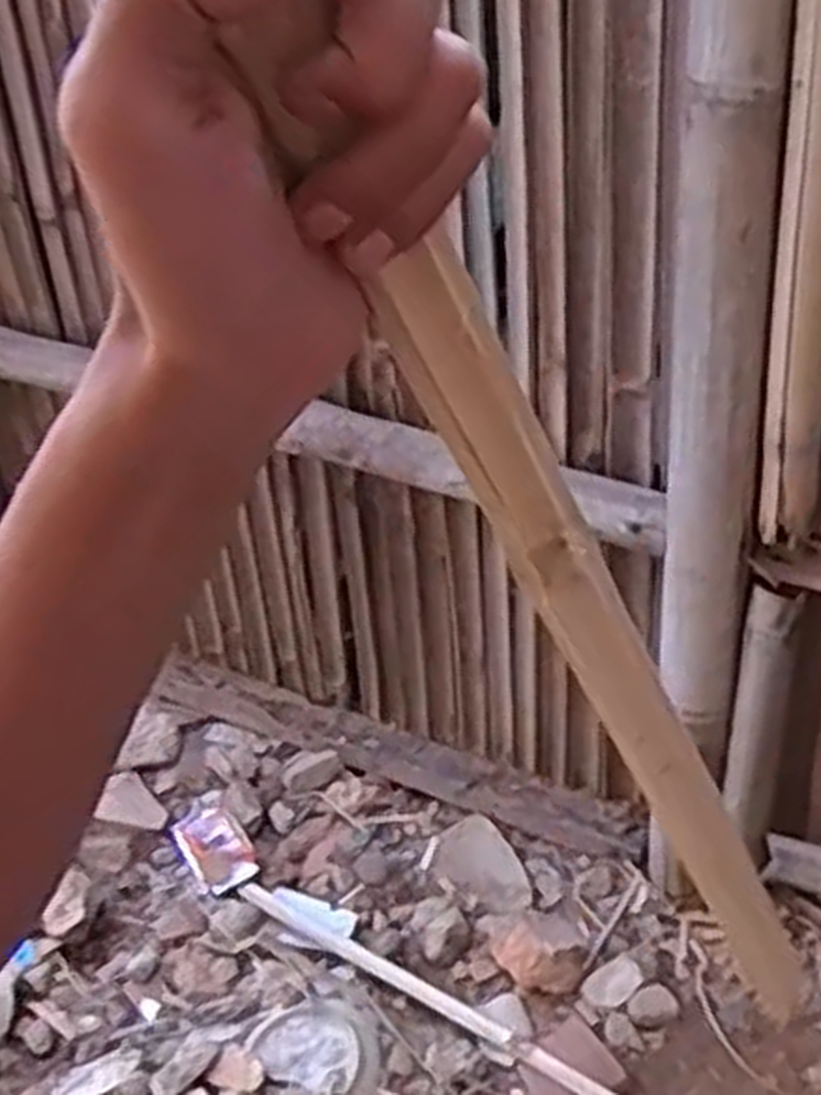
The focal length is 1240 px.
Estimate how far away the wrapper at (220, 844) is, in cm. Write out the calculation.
Edges: (192, 805), (243, 886)
Actual span ≈ 10.6 cm
Span in the image = √((243 - 192)² + (886 - 805)²) = 96 px
Depth = focal length · actual span / span in the image = 1240 · 10.6 / 96 = 136.9 cm
